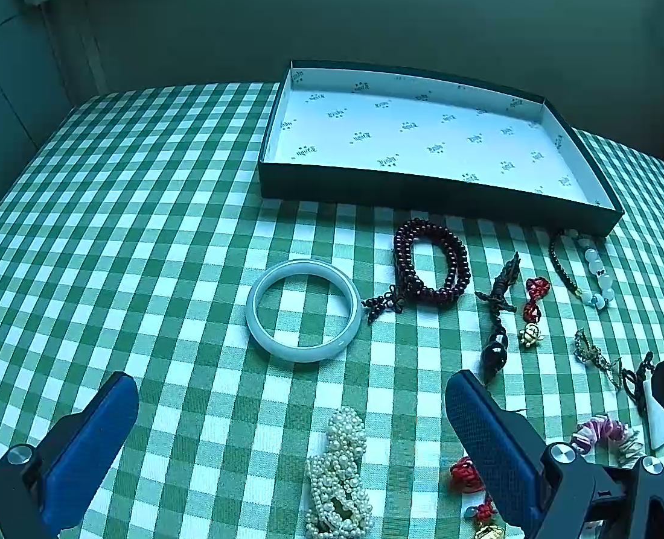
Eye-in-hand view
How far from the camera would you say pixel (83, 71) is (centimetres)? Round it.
55 cm

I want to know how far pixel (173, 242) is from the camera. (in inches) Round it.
10 in

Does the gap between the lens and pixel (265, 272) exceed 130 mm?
yes

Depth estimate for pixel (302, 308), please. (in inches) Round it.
9 in

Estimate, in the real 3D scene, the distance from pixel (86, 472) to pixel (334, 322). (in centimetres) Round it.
17 cm

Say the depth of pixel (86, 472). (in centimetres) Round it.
6 cm

